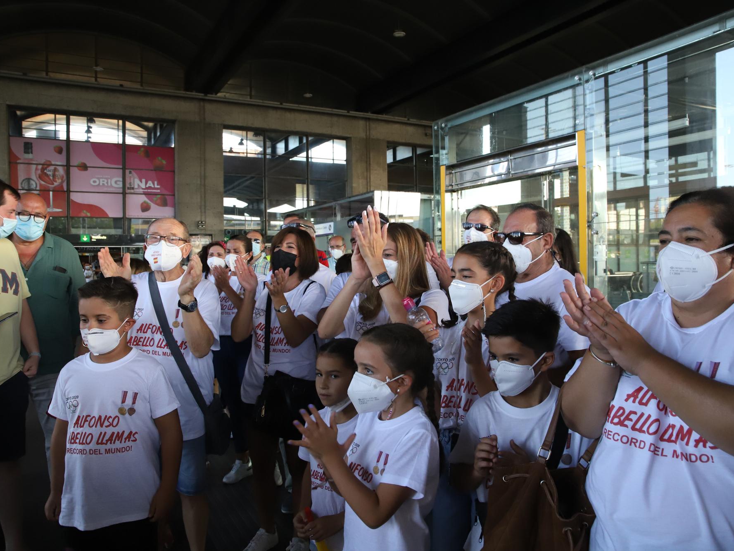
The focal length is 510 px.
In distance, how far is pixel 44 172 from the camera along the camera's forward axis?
626 inches

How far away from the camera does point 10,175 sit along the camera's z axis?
1552cm

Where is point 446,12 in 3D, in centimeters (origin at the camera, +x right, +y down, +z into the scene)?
(215, -709, 1371)

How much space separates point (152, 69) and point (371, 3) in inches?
309

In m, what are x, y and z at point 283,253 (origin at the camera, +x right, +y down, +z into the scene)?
(-0.54, -0.15, 3.32)

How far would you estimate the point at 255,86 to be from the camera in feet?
59.8

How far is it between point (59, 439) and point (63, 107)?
16509 millimetres

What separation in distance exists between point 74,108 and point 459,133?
1405cm

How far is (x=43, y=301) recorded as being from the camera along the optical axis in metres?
3.54

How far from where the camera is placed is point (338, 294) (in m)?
2.79

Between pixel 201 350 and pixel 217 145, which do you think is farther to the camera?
pixel 217 145

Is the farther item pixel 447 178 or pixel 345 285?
pixel 447 178

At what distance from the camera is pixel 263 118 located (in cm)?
1815

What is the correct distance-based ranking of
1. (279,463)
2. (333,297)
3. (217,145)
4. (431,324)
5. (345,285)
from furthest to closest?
(217,145) > (279,463) > (333,297) > (345,285) > (431,324)

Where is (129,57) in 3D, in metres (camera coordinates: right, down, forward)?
(-7.80, -7.16, 16.81)

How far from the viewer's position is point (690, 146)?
418 cm

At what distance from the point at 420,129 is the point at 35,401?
61.8 ft

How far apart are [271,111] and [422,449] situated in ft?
58.9

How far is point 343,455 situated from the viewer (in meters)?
1.77

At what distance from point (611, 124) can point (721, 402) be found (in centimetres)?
424

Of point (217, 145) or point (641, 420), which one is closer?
point (641, 420)

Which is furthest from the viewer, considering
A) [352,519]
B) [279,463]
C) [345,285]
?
[279,463]

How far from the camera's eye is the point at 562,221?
5.41 metres
